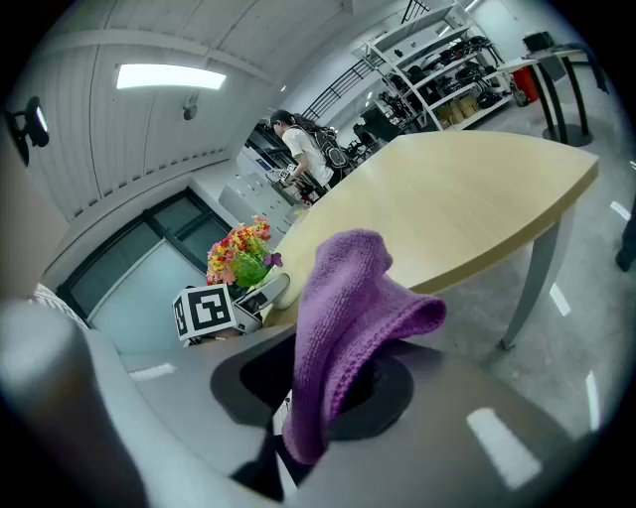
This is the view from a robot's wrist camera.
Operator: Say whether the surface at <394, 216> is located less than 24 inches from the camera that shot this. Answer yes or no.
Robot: yes
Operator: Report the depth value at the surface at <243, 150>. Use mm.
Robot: Roughly 3567 millimetres.
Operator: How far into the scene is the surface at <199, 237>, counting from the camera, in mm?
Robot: I'd estimate 2243 millimetres.
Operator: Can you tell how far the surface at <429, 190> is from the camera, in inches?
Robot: Its depth is about 8.8 inches.
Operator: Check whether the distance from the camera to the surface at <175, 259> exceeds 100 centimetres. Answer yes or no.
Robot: yes
